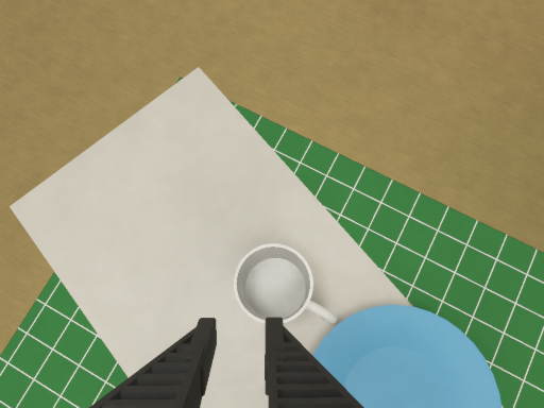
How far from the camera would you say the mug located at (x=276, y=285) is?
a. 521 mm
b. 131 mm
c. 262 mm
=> a.
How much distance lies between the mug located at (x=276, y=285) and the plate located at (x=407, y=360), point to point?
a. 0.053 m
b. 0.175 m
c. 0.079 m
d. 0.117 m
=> b.
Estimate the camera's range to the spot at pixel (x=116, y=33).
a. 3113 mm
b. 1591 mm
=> b.
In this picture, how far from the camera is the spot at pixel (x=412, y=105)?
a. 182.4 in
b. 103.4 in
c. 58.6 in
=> c.
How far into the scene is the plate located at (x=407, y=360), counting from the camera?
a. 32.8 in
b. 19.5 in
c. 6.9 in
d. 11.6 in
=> b.
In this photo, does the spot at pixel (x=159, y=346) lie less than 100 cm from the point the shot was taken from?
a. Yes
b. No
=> a.
